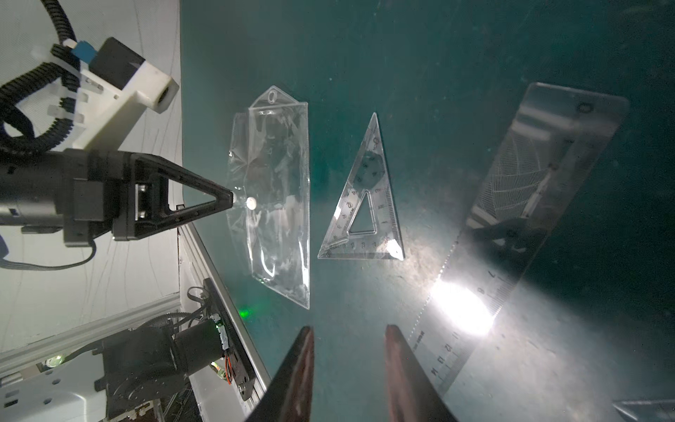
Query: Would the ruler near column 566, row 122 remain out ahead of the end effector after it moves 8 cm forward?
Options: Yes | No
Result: No
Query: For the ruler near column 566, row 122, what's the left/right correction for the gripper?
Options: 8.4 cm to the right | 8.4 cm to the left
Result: 8.4 cm to the right
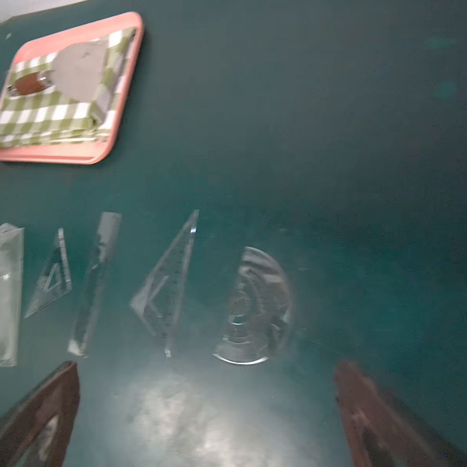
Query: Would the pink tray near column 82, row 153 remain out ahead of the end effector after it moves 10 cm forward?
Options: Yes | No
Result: Yes
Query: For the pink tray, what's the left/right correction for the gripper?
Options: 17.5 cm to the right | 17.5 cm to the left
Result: 17.5 cm to the left
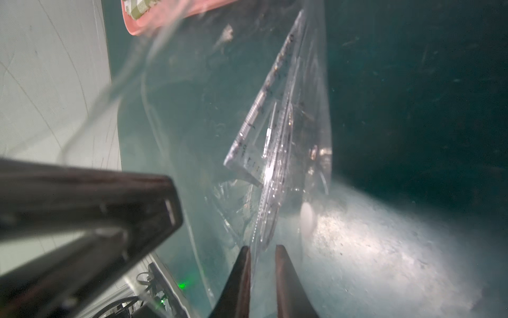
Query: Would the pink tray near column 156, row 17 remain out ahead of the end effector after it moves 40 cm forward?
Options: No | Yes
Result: No
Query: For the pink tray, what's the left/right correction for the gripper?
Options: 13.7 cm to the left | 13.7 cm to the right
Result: 13.7 cm to the left
